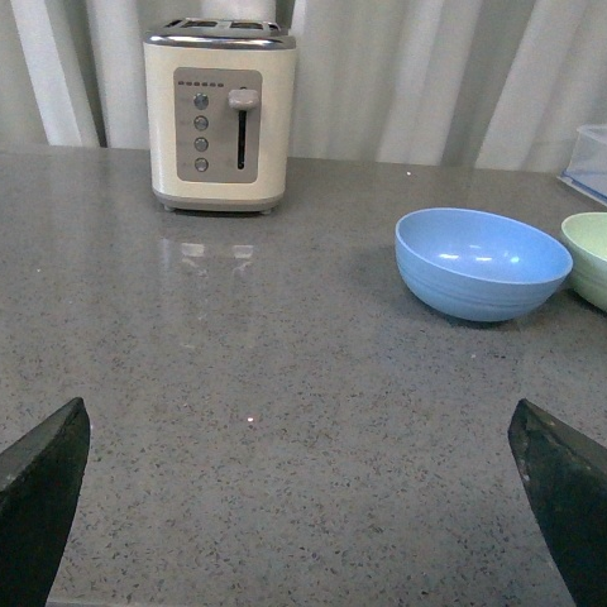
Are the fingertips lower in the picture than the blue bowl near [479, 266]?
Yes
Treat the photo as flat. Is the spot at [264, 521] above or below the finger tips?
Below
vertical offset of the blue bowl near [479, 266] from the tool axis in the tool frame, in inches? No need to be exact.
Down by 5 inches
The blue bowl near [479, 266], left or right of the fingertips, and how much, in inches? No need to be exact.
Right by 8 inches
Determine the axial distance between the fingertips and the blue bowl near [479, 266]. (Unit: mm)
346 millimetres
